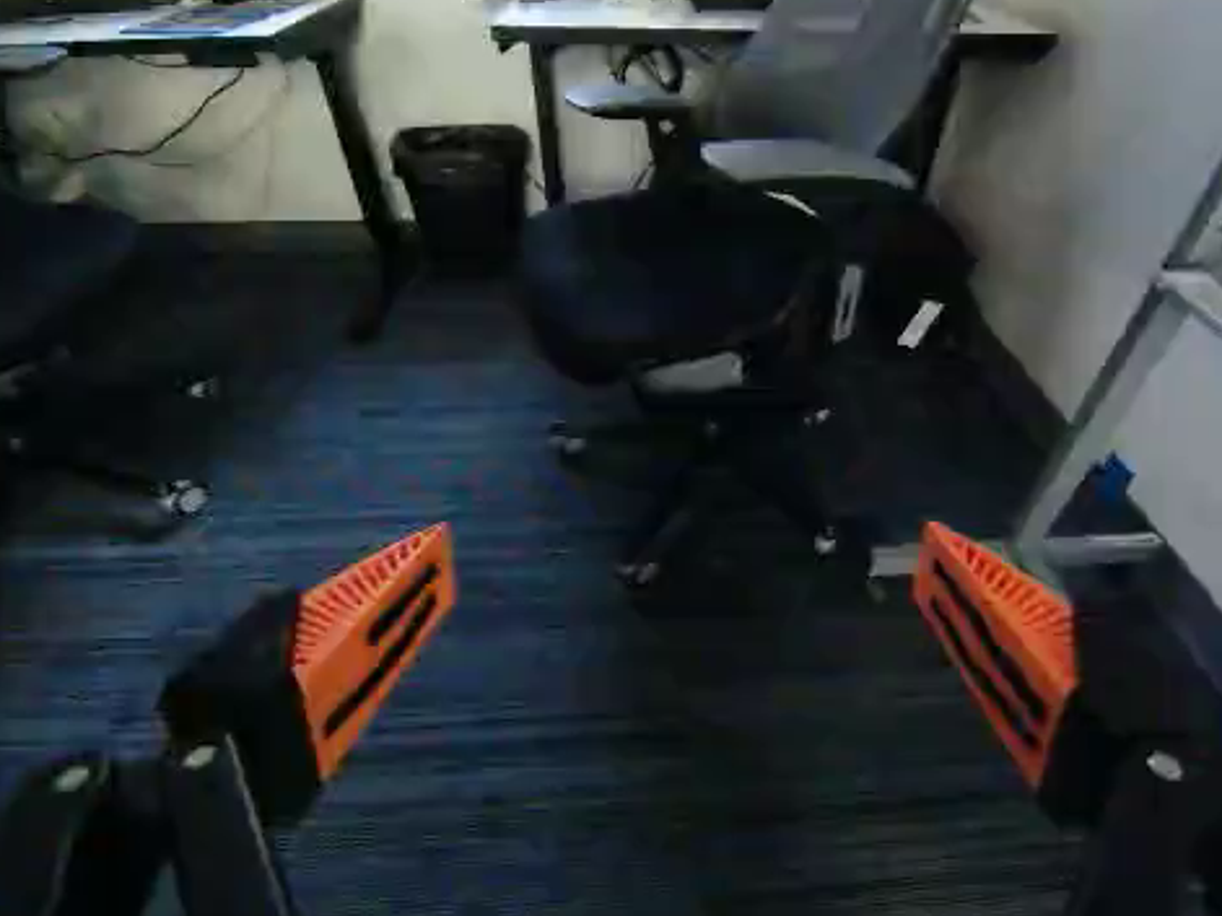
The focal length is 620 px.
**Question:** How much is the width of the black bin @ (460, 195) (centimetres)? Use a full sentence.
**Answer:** For the black bin @ (460, 195), the width is 33.5 cm.

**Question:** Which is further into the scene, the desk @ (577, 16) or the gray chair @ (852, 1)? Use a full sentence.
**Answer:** Of the pair the desk @ (577, 16) and the gray chair @ (852, 1), the one farther out is the desk.

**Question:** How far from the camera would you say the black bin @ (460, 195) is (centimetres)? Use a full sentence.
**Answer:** Relative to the camera, the black bin @ (460, 195) sits at a depth of 183.0 cm.

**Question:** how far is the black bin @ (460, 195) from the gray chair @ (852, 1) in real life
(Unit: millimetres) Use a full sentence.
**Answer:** The black bin @ (460, 195) lies at a distance from the gray chair @ (852, 1) of about 1304 mm.

